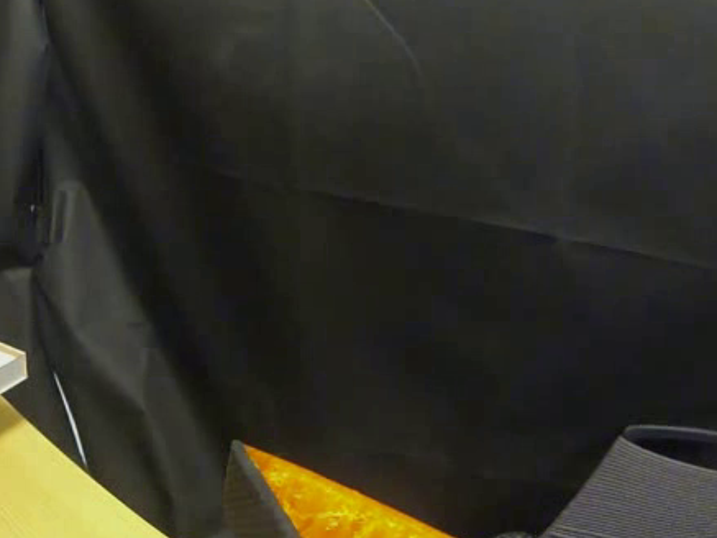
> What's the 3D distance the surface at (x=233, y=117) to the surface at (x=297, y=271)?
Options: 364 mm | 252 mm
252 mm
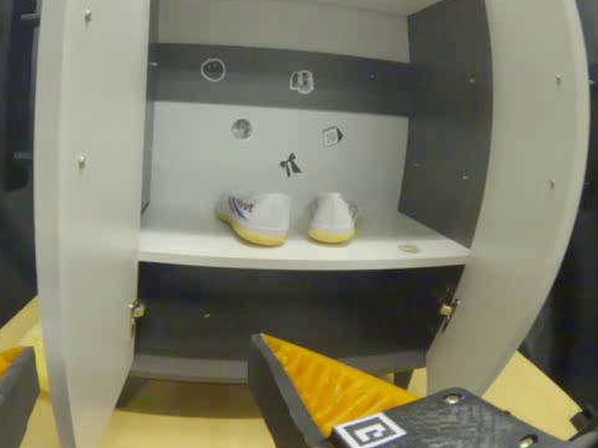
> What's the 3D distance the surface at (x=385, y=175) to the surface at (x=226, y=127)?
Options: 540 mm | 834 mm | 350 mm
350 mm
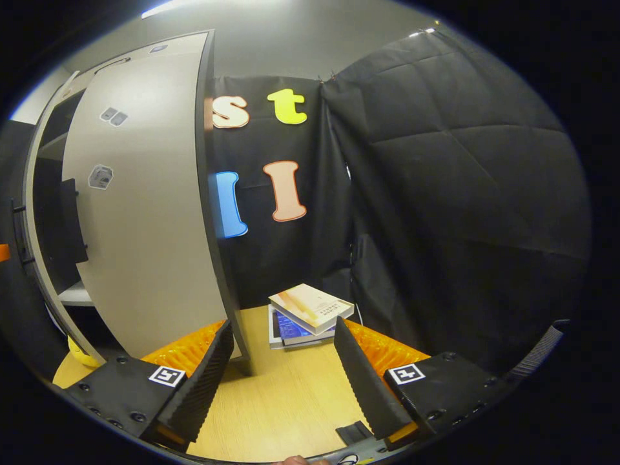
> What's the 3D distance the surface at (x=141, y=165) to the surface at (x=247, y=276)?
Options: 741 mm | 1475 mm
741 mm
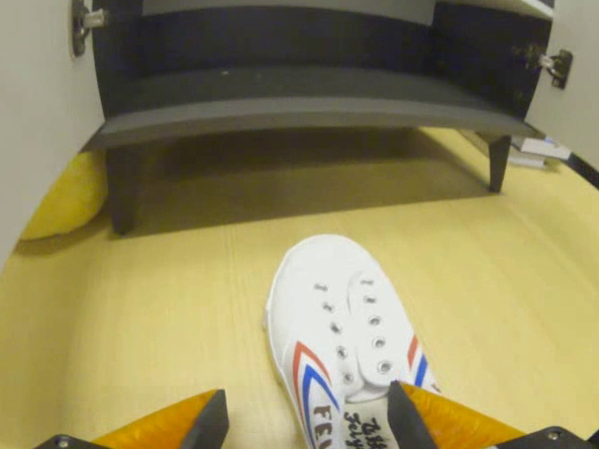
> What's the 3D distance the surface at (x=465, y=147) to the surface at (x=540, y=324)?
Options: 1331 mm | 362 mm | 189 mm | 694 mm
362 mm
